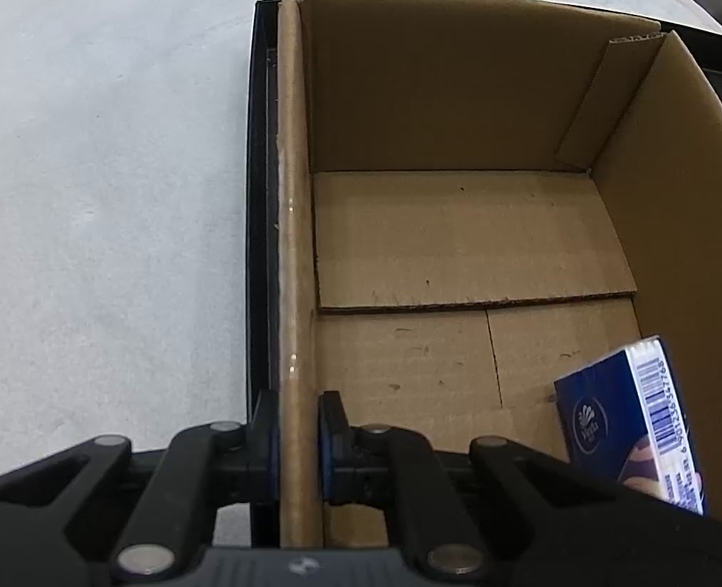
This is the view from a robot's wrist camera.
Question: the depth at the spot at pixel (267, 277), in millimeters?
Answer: approx. 204 millimeters

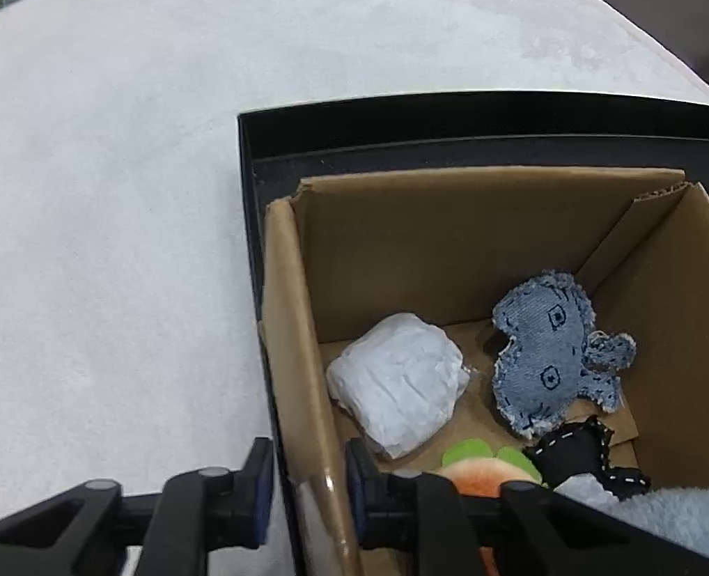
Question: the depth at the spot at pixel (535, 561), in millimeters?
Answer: approx. 68 millimeters

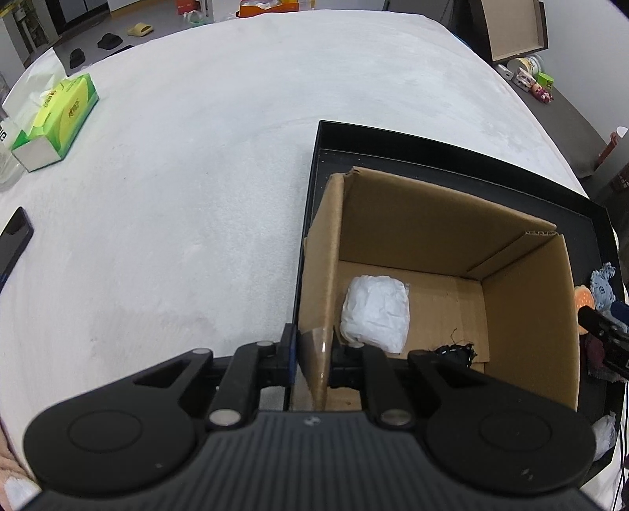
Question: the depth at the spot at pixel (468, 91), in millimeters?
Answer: approx. 347 millimeters

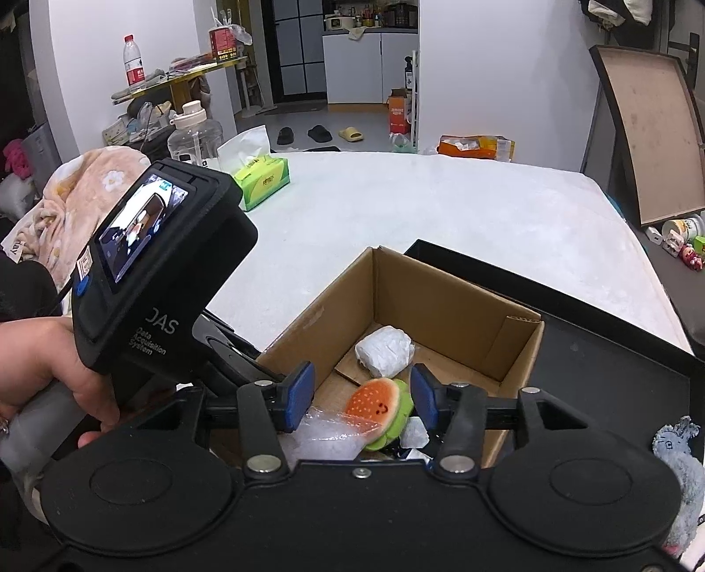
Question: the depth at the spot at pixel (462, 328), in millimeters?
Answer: approx. 269 millimeters

